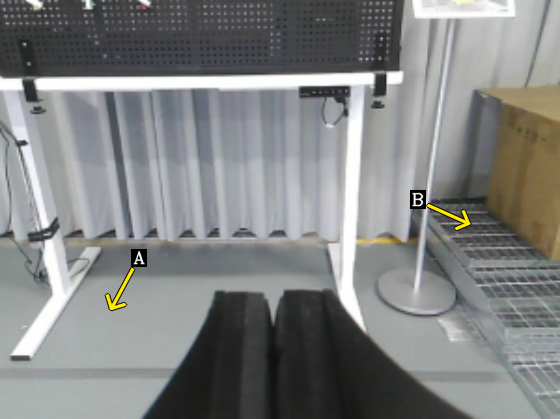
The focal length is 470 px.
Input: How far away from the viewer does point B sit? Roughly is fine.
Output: I'd say 193 centimetres.
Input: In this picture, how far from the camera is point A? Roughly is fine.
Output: Point A sits about 170 centimetres away.
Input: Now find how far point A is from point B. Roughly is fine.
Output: approx 142 centimetres
